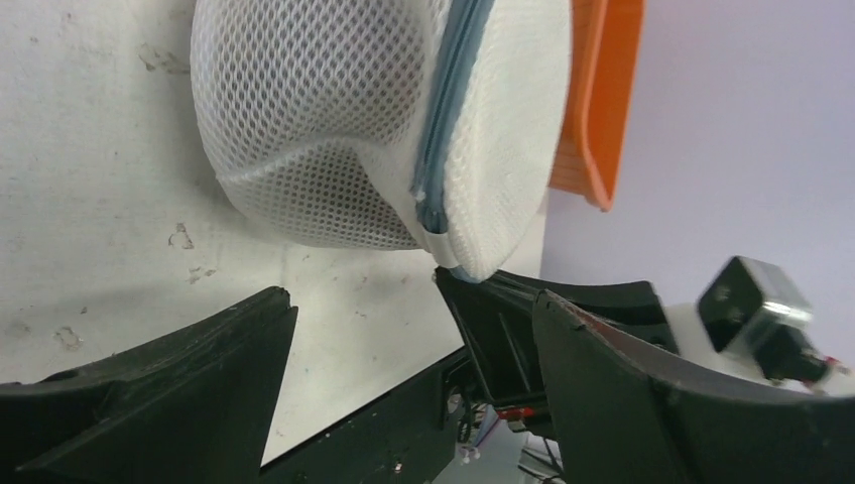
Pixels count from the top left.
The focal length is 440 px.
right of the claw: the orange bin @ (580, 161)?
yes

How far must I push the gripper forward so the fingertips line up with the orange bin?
Close to 28.7 cm.

